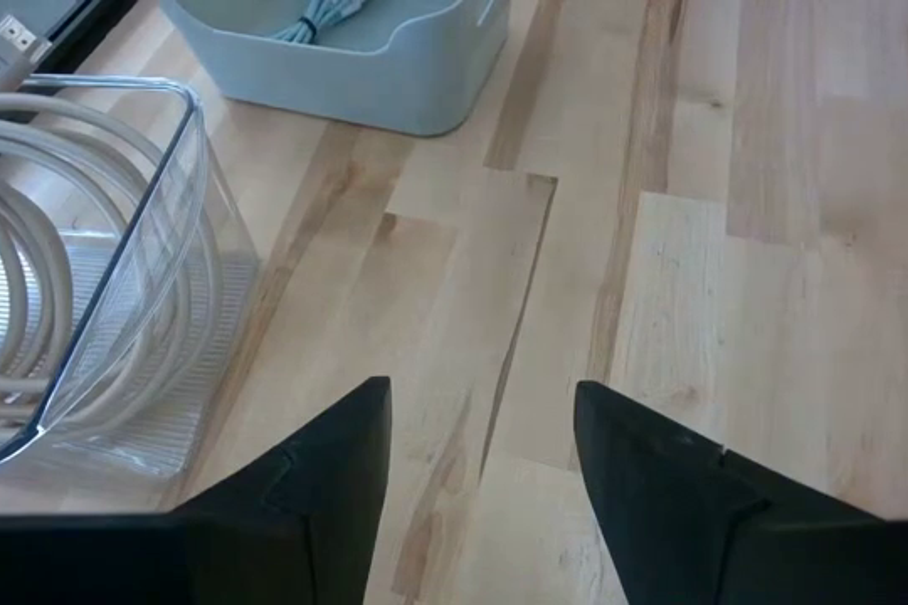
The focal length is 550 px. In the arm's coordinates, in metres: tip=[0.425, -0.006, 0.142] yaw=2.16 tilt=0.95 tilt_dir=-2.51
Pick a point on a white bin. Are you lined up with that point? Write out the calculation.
White bin: pixel (392, 69)
Going straight down, the gripper lands at: (479, 543)
Error right in the picture ≈ -0.036 m
Error up in the picture ≈ 0.218 m
Picture right, in the arm's axes = (cos(yaw), sin(yaw)) = (cos(2.16), sin(2.16)) = (-0.556, 0.831)
Picture up, in the arm's axes = (-sin(yaw), cos(yaw)) = (-0.831, -0.556)
Move = error right × picture right + error up × picture up = -0.036 × (-0.556, 0.831) + 0.218 × (-0.831, -0.556) = (-0.161, -0.151) m
Target = tip + move = (0.425, -0.006) + (-0.161, -0.151) = (0.264, -0.157) m
Length of the move = √((-0.161)² + (-0.151)²) = 0.221 m
Lined up (within 0.02 m)? 0.221 ≥ 0.02, so no
